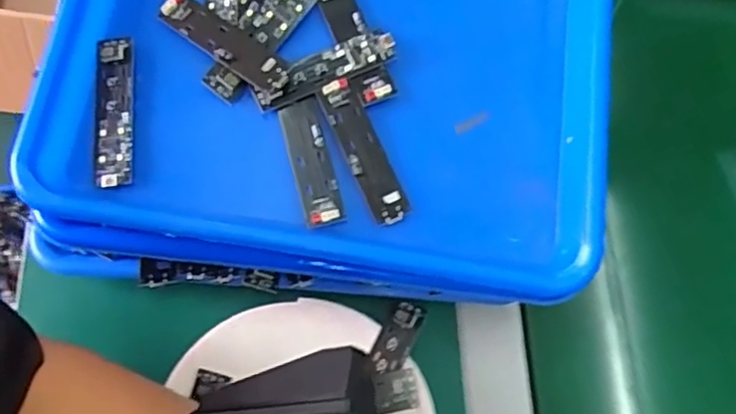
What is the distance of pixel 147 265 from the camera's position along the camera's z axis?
16.39 inches

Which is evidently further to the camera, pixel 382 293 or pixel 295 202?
pixel 382 293

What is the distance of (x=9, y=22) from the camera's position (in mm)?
842

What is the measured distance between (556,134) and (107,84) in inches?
10.81

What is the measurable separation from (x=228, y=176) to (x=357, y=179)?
2.99 inches

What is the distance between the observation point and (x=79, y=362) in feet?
1.155

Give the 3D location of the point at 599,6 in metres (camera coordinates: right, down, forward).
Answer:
(0.149, -0.130, 0.414)

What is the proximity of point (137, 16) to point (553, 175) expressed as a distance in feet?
0.898

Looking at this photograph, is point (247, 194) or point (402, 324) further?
point (402, 324)

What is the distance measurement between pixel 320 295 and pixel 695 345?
2.219 feet

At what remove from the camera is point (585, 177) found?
39.6 cm

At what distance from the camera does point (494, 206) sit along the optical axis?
40.4cm

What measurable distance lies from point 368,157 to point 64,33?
7.71 inches

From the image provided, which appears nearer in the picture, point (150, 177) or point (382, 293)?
point (150, 177)

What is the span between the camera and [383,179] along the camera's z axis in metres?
0.388

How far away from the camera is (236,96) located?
38.8cm

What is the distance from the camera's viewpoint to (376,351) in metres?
0.428

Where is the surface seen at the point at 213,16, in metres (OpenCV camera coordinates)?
(-0.096, -0.119, 0.394)

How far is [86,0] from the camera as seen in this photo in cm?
38.1

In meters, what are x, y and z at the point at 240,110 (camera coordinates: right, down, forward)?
(-0.077, -0.059, 0.390)

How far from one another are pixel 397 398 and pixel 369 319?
0.051 m
